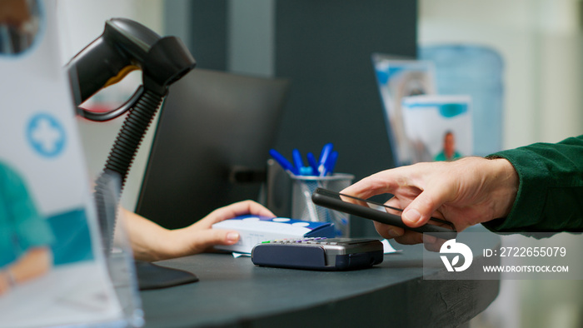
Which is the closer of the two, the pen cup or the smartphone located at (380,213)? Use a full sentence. In this photo, of the pen cup and the smartphone located at (380,213), the one closer to the camera is the smartphone.
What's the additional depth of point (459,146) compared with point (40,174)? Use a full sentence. In this image, point (459,146) is behind point (40,174) by roughly 811 millimeters.
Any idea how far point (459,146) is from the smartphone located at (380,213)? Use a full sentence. The direct distance between point (459,146) and the smartphone located at (380,213) works out to 608 millimeters.
